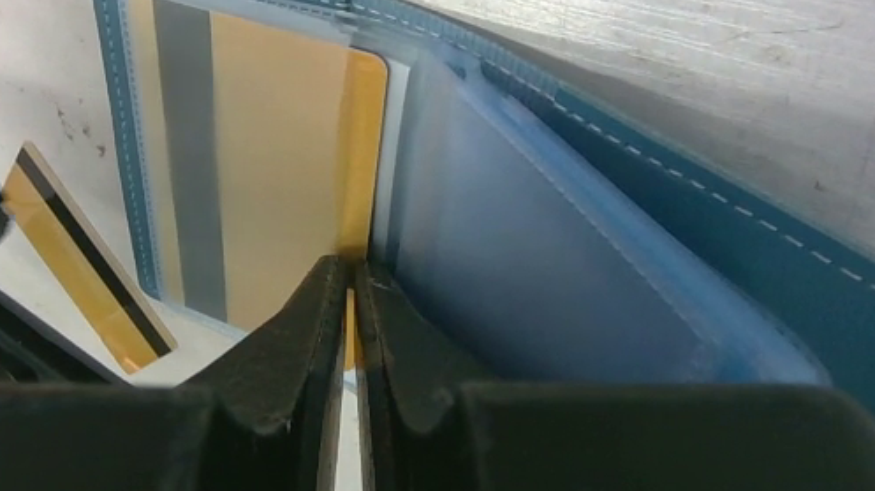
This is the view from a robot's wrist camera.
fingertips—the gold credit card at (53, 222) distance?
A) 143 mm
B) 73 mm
A) 143 mm
